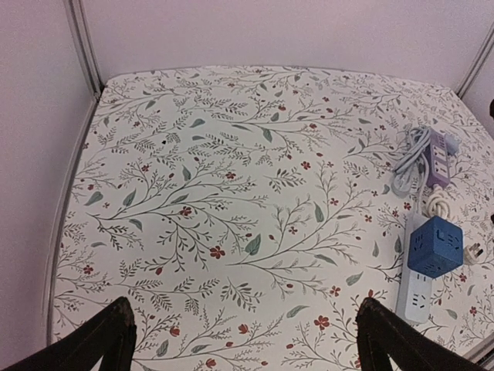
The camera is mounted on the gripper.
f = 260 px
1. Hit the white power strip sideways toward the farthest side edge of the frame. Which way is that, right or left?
left
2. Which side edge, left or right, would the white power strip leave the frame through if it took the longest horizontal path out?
left
